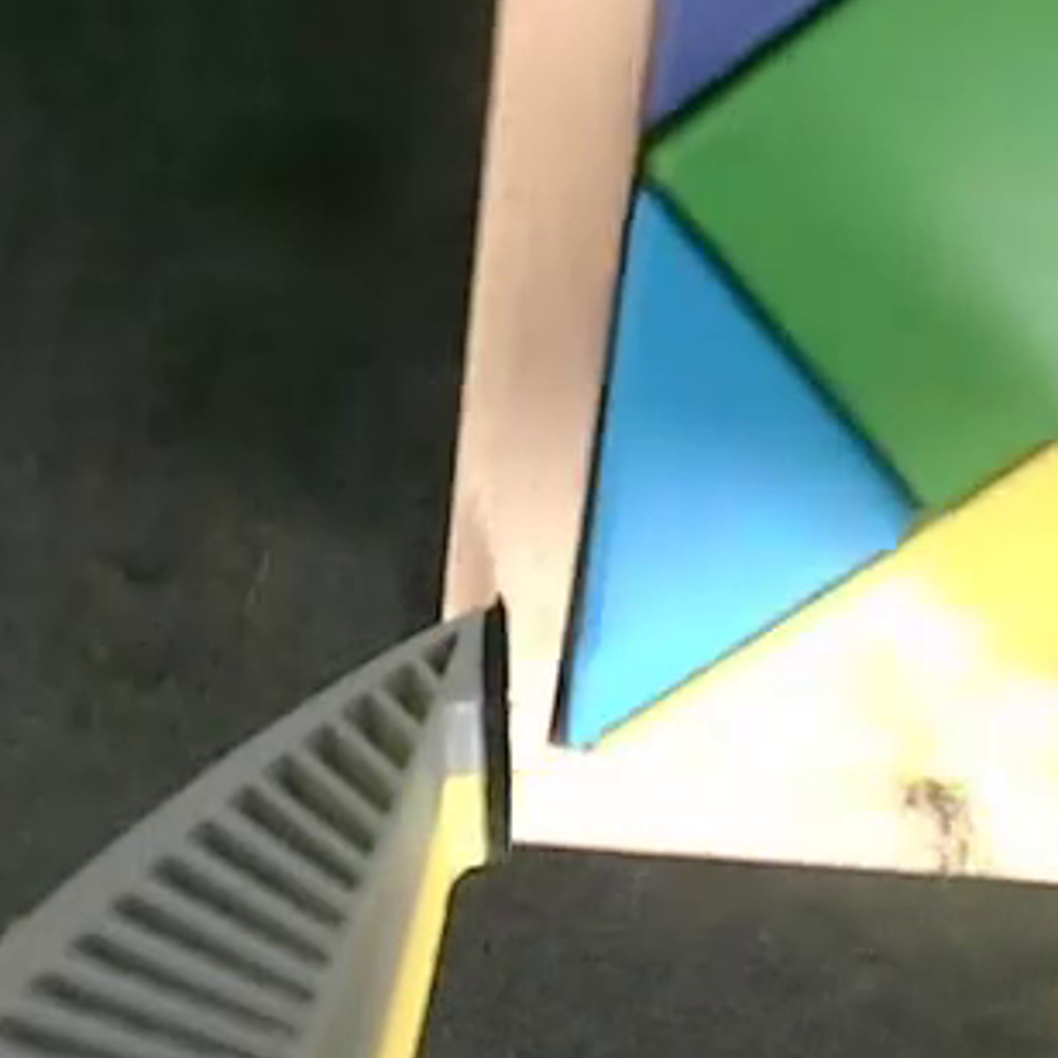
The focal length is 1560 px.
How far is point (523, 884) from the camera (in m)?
0.14
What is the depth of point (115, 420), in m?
0.12
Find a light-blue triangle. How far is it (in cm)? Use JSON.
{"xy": [709, 458], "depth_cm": 11.6}
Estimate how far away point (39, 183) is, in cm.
11.2
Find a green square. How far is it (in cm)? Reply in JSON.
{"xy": [1001, 200], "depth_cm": 10.6}
